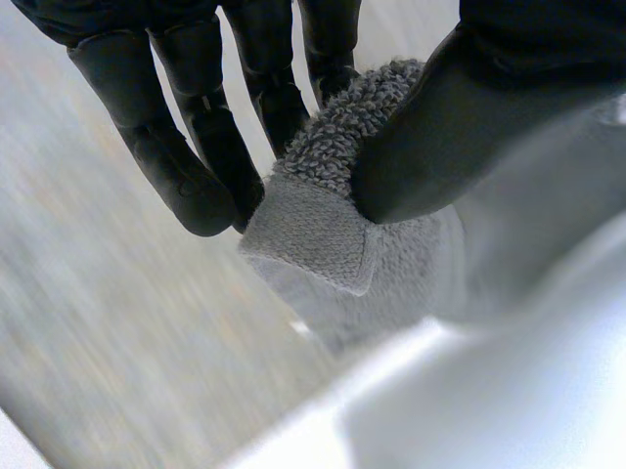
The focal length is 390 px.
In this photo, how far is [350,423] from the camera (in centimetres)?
45.7

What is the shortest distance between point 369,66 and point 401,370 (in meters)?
0.41

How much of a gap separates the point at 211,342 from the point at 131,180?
0.744 ft

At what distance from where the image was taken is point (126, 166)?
0.46 m

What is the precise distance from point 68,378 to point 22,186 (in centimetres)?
23.5

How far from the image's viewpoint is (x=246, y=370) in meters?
0.51

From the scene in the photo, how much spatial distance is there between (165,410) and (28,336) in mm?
185

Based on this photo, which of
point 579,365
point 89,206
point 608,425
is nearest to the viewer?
point 608,425

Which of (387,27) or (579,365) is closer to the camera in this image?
(579,365)

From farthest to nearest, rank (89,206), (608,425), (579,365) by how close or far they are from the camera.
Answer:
(89,206) → (579,365) → (608,425)

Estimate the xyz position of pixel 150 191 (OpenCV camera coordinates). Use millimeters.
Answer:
(-201, -58, 470)

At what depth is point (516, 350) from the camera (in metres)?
0.41

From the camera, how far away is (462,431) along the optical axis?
14.11 inches

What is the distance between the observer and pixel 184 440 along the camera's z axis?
49.5 cm

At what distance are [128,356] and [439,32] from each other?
608 mm

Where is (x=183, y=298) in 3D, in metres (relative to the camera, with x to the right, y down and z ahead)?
(-0.165, 0.077, 0.486)

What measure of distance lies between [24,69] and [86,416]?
1.362ft

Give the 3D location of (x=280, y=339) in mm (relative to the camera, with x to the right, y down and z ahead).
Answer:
(-45, 137, 516)

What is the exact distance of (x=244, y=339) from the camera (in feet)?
1.66

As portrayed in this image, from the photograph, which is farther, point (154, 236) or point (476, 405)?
point (154, 236)

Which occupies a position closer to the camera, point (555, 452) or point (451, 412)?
point (555, 452)

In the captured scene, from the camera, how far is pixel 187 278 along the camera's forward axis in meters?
0.48

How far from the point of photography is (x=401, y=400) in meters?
0.44
